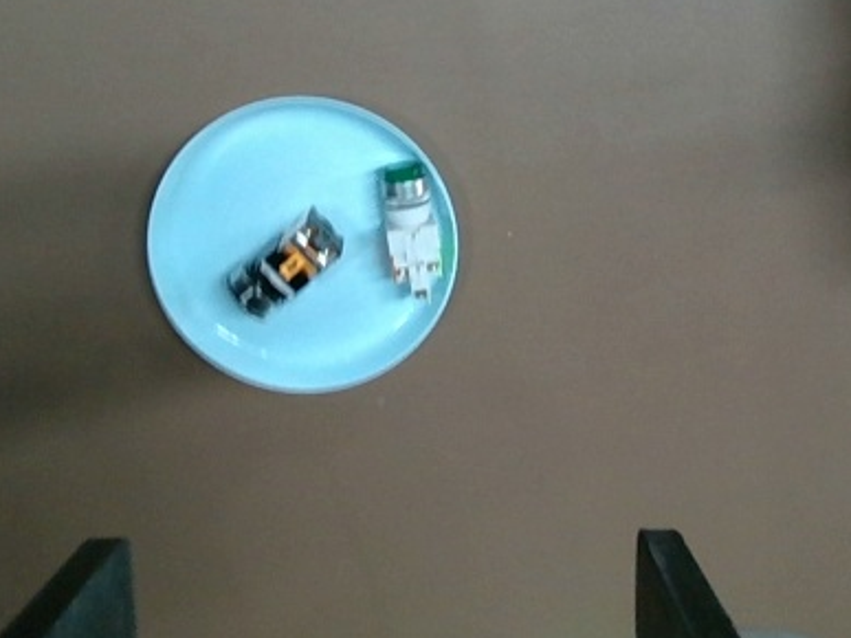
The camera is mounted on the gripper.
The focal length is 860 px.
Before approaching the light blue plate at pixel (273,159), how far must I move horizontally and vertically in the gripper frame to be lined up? left by 9.2 cm / up by 7.3 cm
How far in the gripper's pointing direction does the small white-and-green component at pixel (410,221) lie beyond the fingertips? ~34.0 cm
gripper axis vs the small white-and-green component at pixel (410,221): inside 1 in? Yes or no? no
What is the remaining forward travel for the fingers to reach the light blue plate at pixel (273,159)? ~35.2 cm
